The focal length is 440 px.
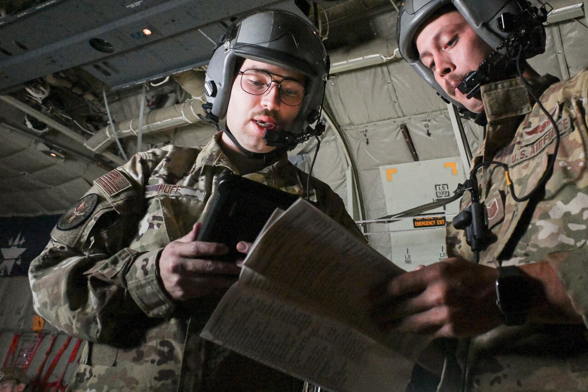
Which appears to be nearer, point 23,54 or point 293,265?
point 293,265

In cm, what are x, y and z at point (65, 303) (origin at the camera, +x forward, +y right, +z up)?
(147, -68, -32)

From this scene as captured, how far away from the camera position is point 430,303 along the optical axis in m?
0.78

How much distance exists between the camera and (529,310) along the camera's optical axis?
765 mm

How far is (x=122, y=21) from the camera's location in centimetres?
355

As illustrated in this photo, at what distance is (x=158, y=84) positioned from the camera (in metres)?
4.81

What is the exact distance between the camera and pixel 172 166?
5.92ft

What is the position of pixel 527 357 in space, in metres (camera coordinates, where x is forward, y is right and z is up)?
(0.97, 0.54, -0.37)

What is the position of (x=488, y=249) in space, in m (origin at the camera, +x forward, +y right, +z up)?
(1.12, 0.52, -0.15)

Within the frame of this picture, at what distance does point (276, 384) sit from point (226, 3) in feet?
8.42

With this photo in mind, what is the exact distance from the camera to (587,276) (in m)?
0.72

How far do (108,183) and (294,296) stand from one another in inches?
45.0

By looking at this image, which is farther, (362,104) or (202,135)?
(202,135)

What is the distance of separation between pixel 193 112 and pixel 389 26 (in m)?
2.17

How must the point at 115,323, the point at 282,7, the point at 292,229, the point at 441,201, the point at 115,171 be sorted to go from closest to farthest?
1. the point at 292,229
2. the point at 115,323
3. the point at 115,171
4. the point at 282,7
5. the point at 441,201

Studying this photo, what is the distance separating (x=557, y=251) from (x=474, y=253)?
349 millimetres

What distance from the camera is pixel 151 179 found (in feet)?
5.83

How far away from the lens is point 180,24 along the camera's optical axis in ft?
11.2

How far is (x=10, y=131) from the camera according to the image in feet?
18.7

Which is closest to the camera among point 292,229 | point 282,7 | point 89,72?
point 292,229

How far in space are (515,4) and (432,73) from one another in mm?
430

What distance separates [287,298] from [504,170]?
0.78 metres

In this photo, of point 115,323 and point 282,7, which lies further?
point 282,7
